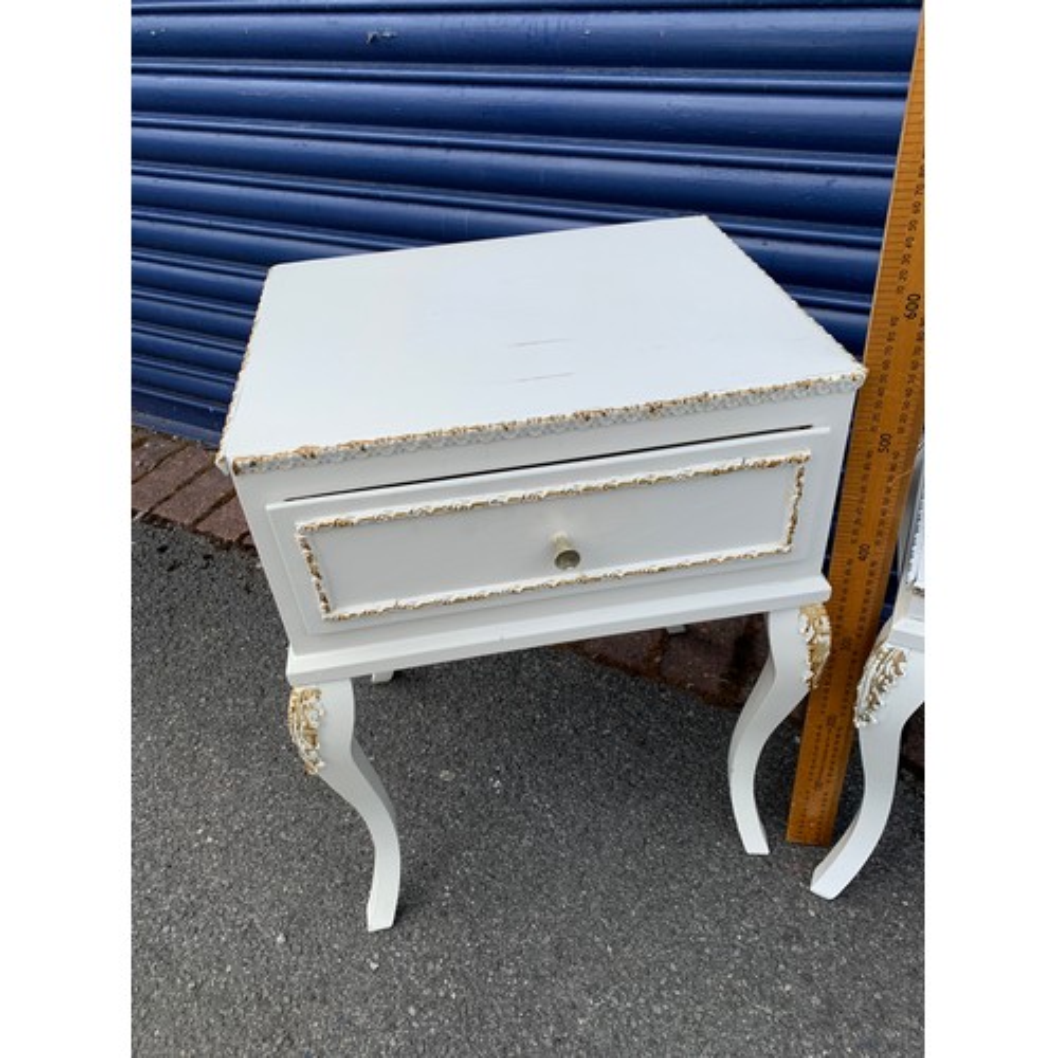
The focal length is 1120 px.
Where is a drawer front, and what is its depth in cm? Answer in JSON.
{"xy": [540, 527], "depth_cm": 85.4}
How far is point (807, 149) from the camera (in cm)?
116.8
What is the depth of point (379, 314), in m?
0.953
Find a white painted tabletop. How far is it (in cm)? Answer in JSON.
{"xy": [515, 337], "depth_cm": 89.3}
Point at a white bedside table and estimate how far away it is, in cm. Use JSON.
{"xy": [536, 466], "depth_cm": 82.6}
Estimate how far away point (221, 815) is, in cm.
126.9
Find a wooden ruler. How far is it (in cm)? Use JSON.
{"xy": [870, 485], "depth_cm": 94.4}
